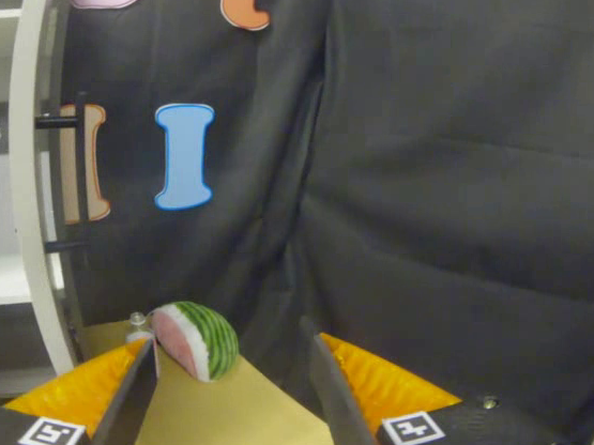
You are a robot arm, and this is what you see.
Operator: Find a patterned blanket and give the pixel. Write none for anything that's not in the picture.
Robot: none
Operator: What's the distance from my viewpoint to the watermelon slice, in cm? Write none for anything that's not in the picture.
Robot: 68.7 cm
